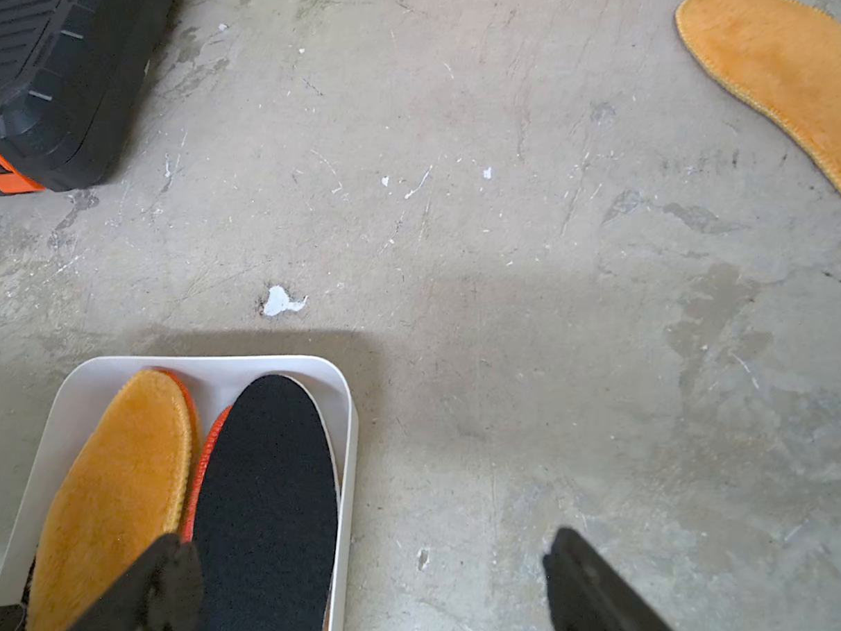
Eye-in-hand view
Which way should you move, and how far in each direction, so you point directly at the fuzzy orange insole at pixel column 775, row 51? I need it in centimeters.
Right by 25.7 centimetres and up by 8.4 centimetres
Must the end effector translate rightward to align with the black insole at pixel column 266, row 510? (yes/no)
No
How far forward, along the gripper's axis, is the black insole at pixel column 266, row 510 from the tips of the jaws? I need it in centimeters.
About 10.3 centimetres
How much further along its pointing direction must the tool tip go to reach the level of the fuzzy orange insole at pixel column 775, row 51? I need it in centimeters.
About 26.5 centimetres
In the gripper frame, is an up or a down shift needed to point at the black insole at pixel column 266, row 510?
Down
